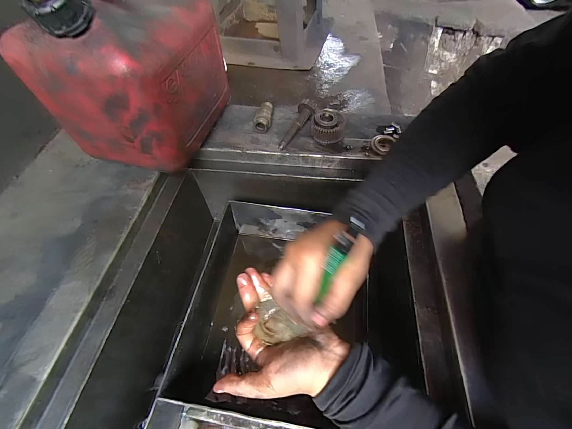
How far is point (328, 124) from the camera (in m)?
0.482
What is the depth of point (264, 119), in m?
0.509
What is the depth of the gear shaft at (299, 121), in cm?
50.5
